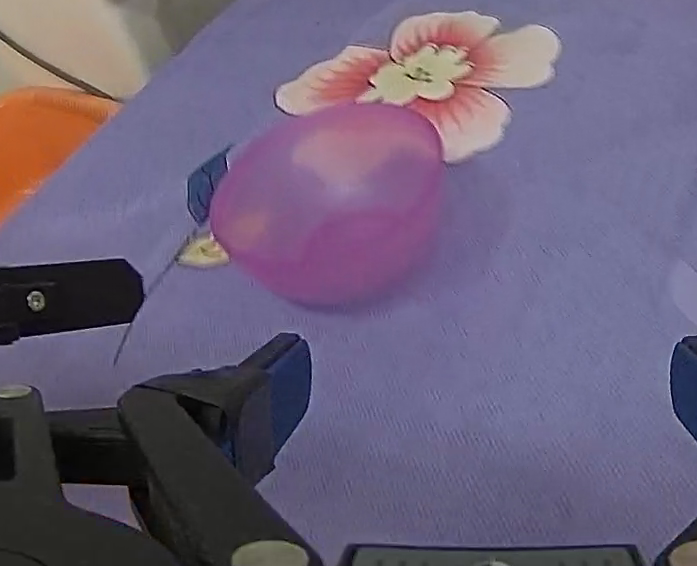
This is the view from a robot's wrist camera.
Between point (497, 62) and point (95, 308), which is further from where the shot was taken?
Point (497, 62).
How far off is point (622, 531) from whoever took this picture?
20.3 centimetres.
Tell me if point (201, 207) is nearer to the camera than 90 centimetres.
Yes.
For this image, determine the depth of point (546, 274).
27.8 centimetres.
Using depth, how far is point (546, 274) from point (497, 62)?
15.7 centimetres.
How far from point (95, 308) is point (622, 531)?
16.0 centimetres.
